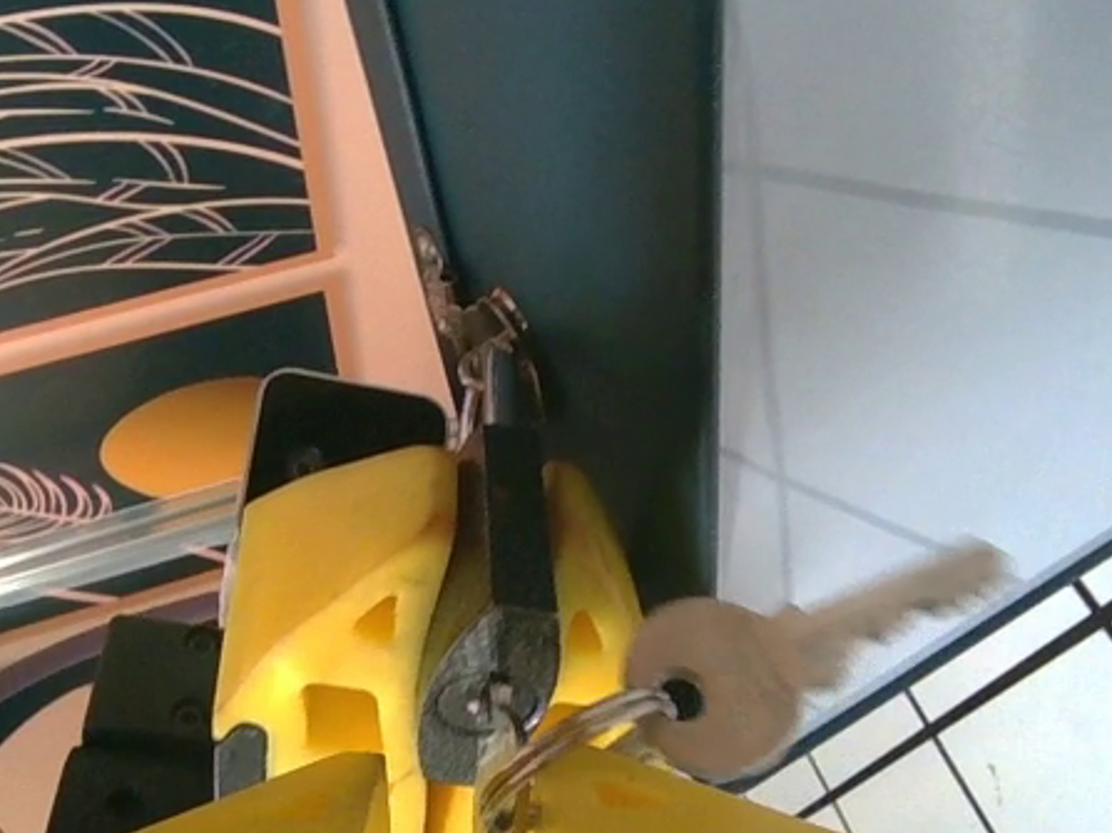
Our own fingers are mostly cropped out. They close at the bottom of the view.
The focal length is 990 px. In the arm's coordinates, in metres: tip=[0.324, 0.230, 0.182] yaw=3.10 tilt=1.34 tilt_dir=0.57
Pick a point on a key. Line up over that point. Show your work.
Key: pixel (740, 670)
Where the gripper would land: (750, 707)
Offset right in the image ≈ -0.003 m
Offset up in the image ≈ 0.002 m
Image right, in the arm's axes = (cos(yaw), sin(yaw)) = (cos(3.10), sin(3.10)) = (-0.999, 0.042)
Image up, in the arm's axes = (-sin(yaw), cos(yaw)) = (-0.042, -0.999)
Move = offset right · image right + offset up · image up = -0.003 · (-0.999, 0.042) + 0.002 · (-0.042, -0.999) = (0.003, -0.002) m
New position = tip + move = (0.324, 0.230) + (0.003, -0.002) = (0.327, 0.228) m
Distance to move = √(0.003² + (-0.002)²) = 0.004 m
Lined up before moving (within 0.02 m)? 0.004 < 0.02, so yes
